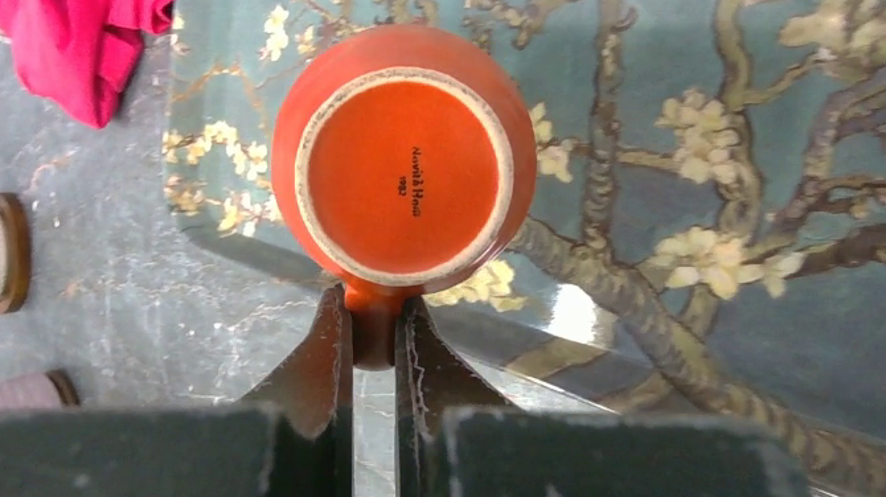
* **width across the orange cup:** 5 cm
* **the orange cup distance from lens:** 10 cm
